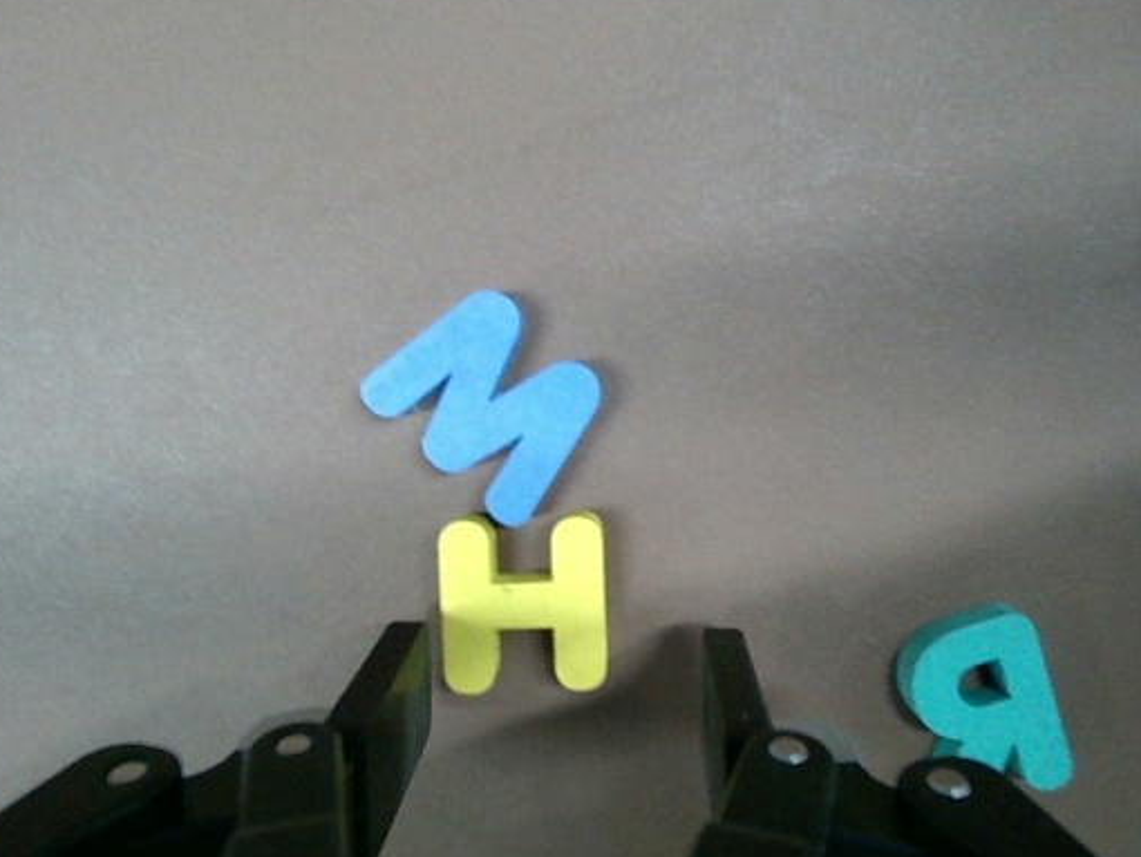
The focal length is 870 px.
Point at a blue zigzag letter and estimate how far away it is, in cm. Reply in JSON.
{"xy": [488, 410], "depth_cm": 15.5}
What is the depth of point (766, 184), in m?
0.163
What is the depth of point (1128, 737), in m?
0.165
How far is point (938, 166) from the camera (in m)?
0.163
